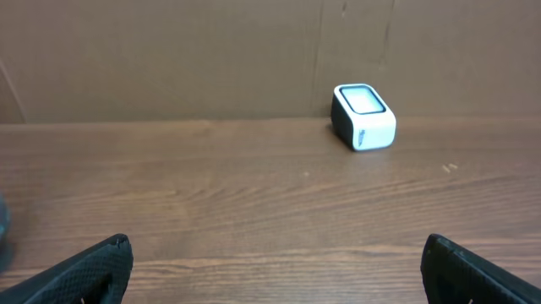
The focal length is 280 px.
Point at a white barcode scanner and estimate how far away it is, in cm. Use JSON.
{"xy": [363, 118], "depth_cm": 48.8}
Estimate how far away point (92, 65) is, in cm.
56.9
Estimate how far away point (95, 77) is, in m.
0.581
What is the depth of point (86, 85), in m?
0.588
